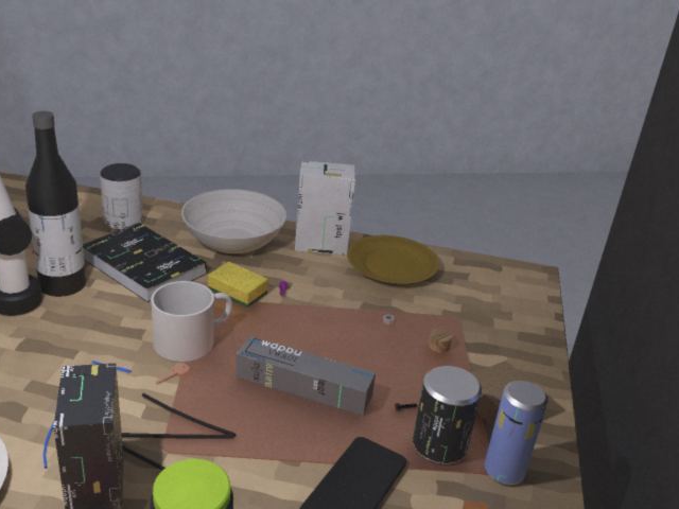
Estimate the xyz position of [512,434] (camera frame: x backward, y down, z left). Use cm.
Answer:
(-93.2, 21.9, -21.1)

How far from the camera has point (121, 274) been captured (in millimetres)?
1273

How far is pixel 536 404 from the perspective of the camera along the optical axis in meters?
0.913

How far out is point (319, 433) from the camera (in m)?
1.025

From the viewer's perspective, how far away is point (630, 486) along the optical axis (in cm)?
103.6

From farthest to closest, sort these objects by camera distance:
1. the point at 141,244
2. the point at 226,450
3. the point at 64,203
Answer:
the point at 141,244 > the point at 64,203 > the point at 226,450

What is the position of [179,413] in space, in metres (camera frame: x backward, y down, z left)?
(-1.025, 0.215, 0.216)

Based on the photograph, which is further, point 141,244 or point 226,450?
point 141,244

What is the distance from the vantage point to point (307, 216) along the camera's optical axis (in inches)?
54.81

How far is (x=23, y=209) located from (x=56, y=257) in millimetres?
333

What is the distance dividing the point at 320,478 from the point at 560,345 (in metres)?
0.501

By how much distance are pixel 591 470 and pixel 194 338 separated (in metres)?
0.679

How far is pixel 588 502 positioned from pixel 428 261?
488mm

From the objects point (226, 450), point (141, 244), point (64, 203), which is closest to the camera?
point (226, 450)

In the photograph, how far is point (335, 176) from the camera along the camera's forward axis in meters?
1.355

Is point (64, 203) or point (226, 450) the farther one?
point (64, 203)

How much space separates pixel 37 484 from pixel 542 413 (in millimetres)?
615

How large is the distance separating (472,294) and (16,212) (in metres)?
0.770

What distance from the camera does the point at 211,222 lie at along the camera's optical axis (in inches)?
57.74

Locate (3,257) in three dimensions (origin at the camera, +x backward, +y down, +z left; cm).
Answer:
(-114.2, 0.4, 50.9)

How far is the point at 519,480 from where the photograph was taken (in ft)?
3.199

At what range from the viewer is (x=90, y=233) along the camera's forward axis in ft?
4.649
